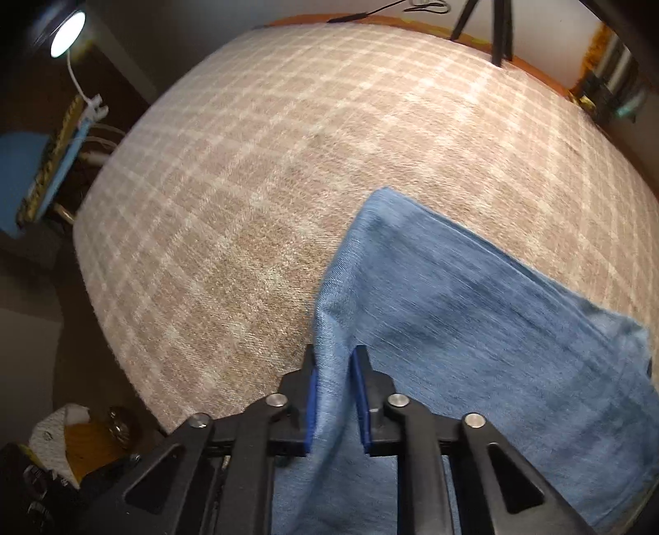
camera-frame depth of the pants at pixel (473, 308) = 128 millimeters
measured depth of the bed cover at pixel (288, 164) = 165 millimeters
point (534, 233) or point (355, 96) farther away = point (355, 96)
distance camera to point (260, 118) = 184 millimeters
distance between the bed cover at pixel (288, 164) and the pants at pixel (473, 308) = 152 millimeters
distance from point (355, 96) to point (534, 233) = 172 millimeters
